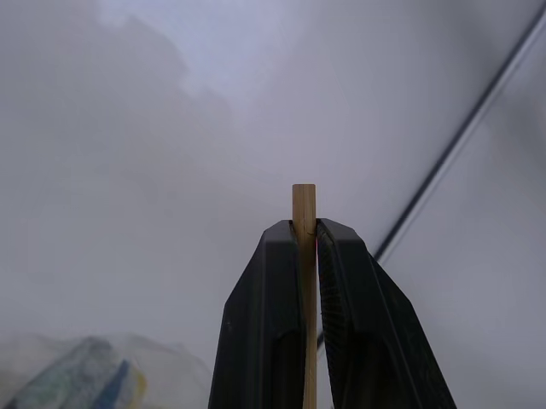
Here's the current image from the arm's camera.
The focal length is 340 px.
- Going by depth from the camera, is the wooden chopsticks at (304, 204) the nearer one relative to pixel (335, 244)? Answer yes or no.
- no
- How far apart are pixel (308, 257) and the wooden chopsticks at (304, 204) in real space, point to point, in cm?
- 1.8 cm
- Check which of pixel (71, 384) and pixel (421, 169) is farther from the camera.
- pixel (421, 169)
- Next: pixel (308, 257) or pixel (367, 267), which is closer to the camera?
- pixel (367, 267)
